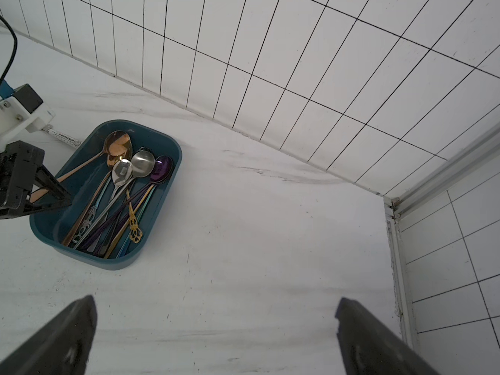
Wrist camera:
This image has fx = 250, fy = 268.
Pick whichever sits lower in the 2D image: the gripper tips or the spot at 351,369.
In the 2D image, the spot at 351,369 appears lower than the gripper tips.
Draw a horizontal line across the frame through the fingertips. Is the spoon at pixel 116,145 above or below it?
The spoon at pixel 116,145 appears above the fingertips in the frame.
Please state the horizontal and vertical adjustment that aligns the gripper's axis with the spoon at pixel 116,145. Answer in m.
The gripper should go 0.19 m to the left and 0.09 m down.
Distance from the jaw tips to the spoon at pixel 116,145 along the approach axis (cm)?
About 38 cm along the axis.
